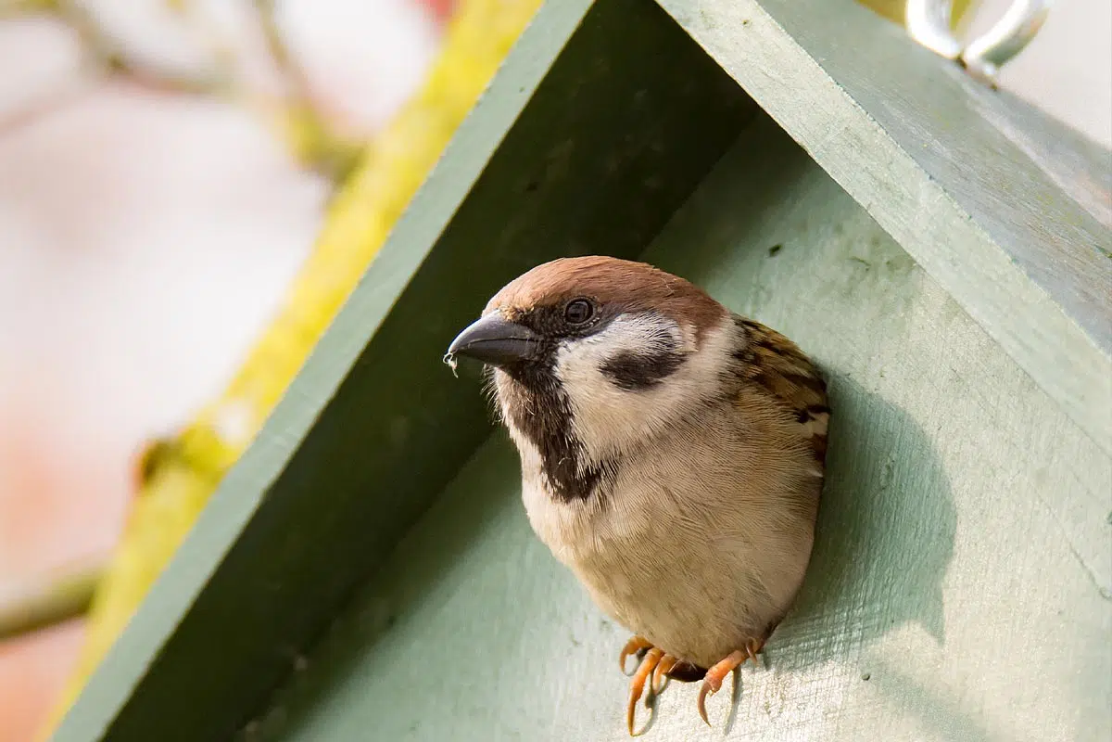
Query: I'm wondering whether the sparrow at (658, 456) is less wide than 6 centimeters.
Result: Yes
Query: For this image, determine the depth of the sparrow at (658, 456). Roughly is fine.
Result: 23 centimeters
